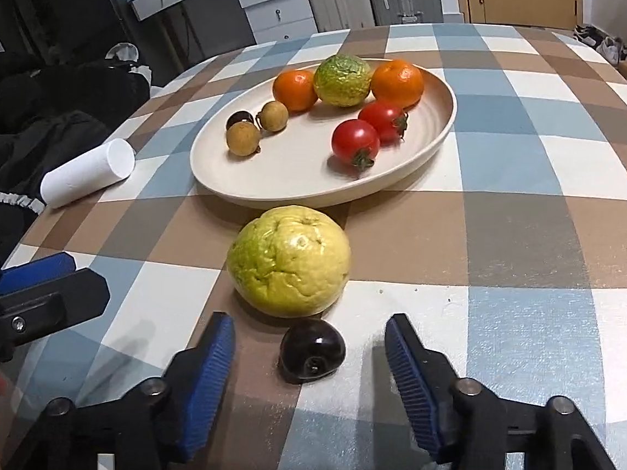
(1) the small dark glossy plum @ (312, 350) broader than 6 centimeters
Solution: no
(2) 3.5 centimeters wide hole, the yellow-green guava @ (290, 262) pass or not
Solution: no
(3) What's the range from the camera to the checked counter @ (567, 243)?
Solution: Maybe 14.3 centimeters.
